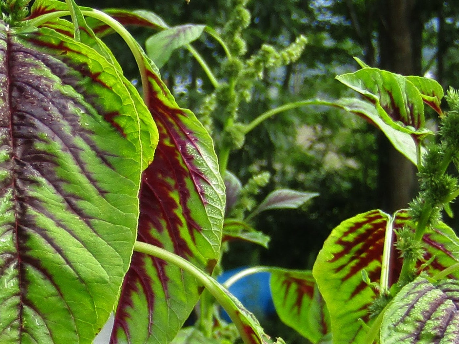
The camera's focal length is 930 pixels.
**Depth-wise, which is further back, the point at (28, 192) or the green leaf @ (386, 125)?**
the green leaf @ (386, 125)

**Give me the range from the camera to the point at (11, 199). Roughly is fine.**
35 cm

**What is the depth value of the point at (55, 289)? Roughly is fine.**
34 cm

